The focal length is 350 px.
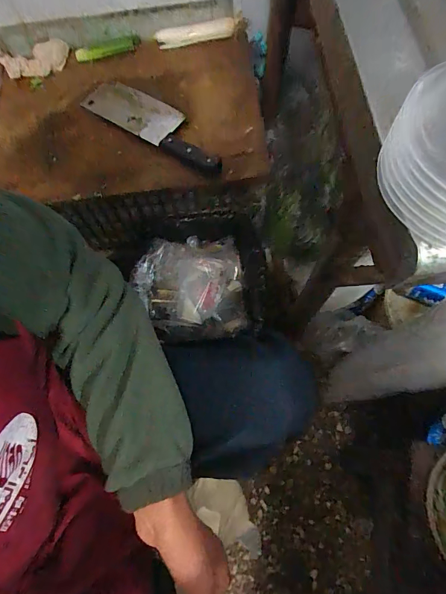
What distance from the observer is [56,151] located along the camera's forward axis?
604 millimetres

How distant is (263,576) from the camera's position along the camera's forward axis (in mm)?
762

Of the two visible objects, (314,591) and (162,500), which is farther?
(314,591)

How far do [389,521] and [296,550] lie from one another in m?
0.21

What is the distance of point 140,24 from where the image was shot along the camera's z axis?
62.8 cm

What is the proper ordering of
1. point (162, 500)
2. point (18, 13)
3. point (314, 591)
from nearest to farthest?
point (162, 500) → point (18, 13) → point (314, 591)

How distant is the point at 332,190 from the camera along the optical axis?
676 mm

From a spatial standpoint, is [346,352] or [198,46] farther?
[346,352]

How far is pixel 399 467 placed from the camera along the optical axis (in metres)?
0.78

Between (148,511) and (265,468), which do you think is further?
(265,468)

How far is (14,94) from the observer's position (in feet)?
1.97

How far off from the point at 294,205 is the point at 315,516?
68.5 cm

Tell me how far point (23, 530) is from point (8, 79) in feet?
2.29

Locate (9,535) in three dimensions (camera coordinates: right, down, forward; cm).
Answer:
(-21.2, 23.7, 34.8)

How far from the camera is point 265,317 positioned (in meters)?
0.84

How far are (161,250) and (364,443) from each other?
638mm

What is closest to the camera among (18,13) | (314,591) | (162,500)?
(162,500)

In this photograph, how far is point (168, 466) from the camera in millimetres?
352

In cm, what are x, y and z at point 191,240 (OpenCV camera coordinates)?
(-6.5, -11.7, 73.1)

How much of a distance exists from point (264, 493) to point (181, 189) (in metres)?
0.70

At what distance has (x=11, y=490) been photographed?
337 mm

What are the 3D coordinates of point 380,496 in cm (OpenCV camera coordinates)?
(34.6, 44.1, 77.4)

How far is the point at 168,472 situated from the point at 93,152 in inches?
20.60
